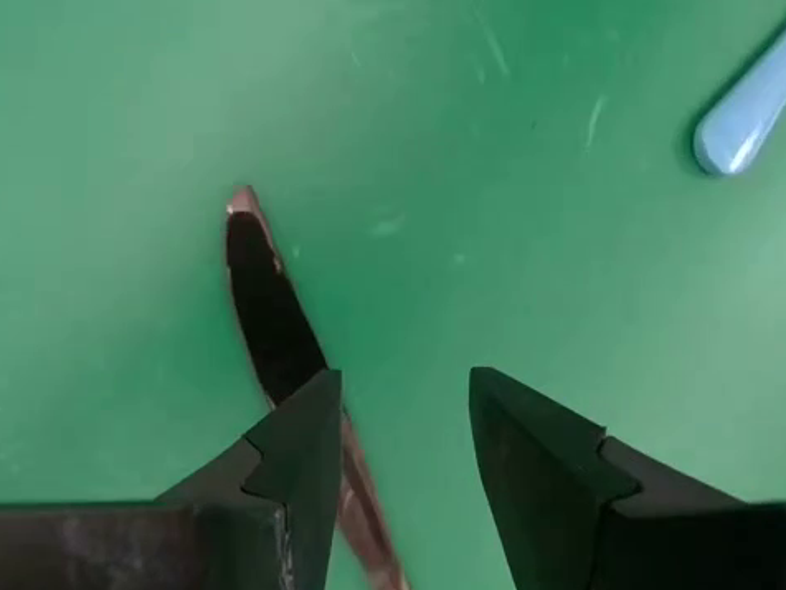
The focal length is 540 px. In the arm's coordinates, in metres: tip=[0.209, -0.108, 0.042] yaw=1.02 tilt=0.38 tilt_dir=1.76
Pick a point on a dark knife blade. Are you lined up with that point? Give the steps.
Dark knife blade: pixel (288, 356)
Spot straight below the gripper: (340, 351)
Offset right in the picture ≈ -0.016 m
Offset up in the picture ≈ -0.001 m
Picture right, in the arm's axes = (cos(yaw), sin(yaw)) = (cos(1.02), sin(1.02)) = (0.523, 0.852)
Picture up, in the arm's axes = (-sin(yaw), cos(yaw)) = (-0.852, 0.523)
Move = offset right × picture right + offset up × picture up = -0.016 × (0.523, 0.852) + (-0.001) × (-0.852, 0.523) = (-0.008, -0.014) m
Target = tip + move = (0.209, -0.108) + (-0.008, -0.014) = (0.201, -0.122) m
Distance to move = √((-0.008)² + (-0.014)²) = 0.016 m
Lined up (within 0.02 m)? 0.016 < 0.02, so yes
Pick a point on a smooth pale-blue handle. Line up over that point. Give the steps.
Smooth pale-blue handle: pixel (735, 126)
Spot straight below the gripper: (340, 351)
Offset right in the picture ≈ 0.138 m
Offset up in the picture ≈ 0.073 m
Picture right, in the arm's axes = (cos(yaw), sin(yaw)) = (cos(1.02), sin(1.02)) = (0.523, 0.852)
Picture up, in the arm's axes = (-sin(yaw), cos(yaw)) = (-0.852, 0.523)
Move = offset right × picture right + offset up × picture up = 0.138 × (0.523, 0.852) + 0.073 × (-0.852, 0.523) = (0.010, 0.156) m
Target = tip + move = (0.209, -0.108) + (0.010, 0.156) = (0.219, 0.048) m
Distance to move = √(0.010² + 0.156²) = 0.156 m
Lined up already (within 0.02 m)? 0.156 ≥ 0.02, so no
